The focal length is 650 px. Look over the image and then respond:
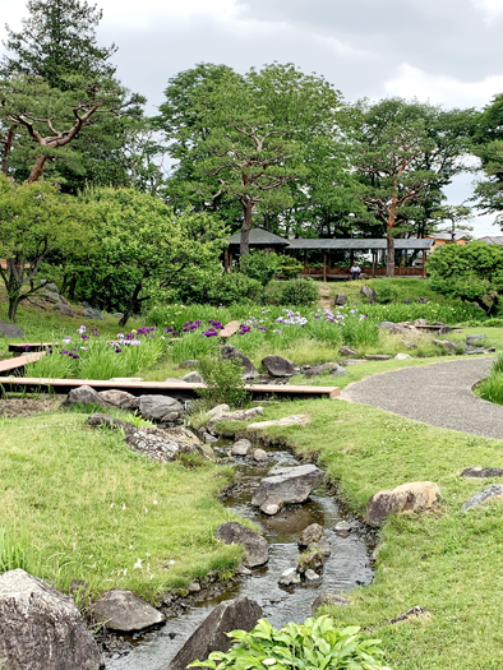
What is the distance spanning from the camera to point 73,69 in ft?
98.8

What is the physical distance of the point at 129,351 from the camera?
464 inches

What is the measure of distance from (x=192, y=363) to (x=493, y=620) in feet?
30.4

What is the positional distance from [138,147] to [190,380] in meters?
31.9

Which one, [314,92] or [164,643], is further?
[314,92]

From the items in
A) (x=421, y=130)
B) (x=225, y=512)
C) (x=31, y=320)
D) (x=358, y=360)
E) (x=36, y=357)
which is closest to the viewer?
(x=225, y=512)

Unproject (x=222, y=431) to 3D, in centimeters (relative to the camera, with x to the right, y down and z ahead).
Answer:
(-39, 130, 875)

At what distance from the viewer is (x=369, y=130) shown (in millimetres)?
40979

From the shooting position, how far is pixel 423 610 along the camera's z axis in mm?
3750

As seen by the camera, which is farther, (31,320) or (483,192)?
(483,192)

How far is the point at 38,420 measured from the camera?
7.69 m

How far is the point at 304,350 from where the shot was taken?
14349 millimetres

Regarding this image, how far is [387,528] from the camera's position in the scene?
206 inches

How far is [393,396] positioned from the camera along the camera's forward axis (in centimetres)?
980

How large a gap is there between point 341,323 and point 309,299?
33.2 feet

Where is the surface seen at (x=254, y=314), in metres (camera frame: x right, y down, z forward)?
(0.09, -0.59, 18.45)

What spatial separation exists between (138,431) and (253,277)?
19.7 meters

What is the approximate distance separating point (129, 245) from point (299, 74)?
72.7 feet

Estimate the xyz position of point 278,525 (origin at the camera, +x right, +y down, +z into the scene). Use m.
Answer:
(0.25, 1.71, 5.92)

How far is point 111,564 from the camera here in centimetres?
474

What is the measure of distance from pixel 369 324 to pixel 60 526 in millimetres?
11824

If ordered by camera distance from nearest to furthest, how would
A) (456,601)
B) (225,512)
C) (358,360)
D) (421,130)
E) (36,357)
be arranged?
(456,601) < (225,512) < (36,357) < (358,360) < (421,130)

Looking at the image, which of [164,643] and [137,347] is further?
[137,347]
